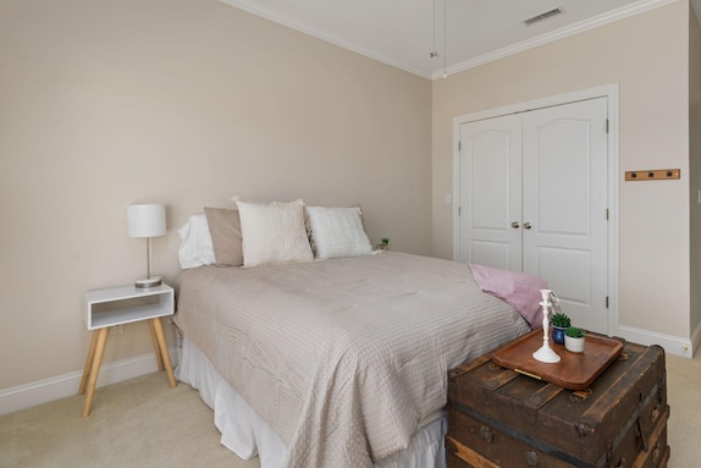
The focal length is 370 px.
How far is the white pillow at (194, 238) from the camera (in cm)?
250.8
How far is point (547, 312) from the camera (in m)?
1.37
